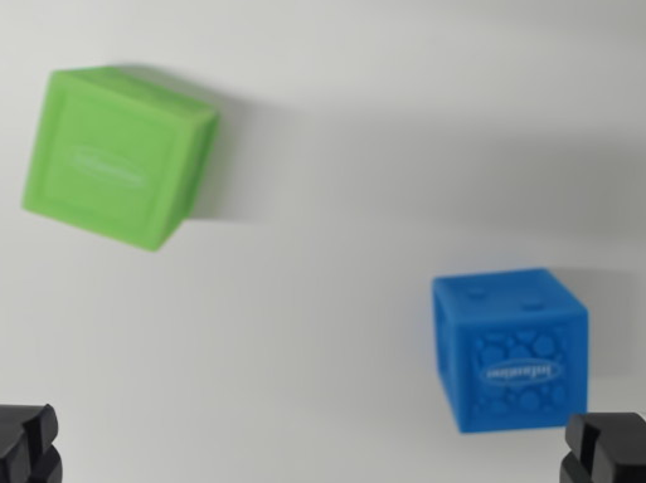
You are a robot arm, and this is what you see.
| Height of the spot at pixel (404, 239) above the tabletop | 0.0 inches |
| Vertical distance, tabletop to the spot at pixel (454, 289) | 0.7 inches |
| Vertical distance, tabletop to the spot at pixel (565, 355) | 2.1 inches |
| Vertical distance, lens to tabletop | 11.6 inches |
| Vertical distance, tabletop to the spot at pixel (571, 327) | 2.1 inches |
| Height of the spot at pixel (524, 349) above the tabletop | 2.1 inches |
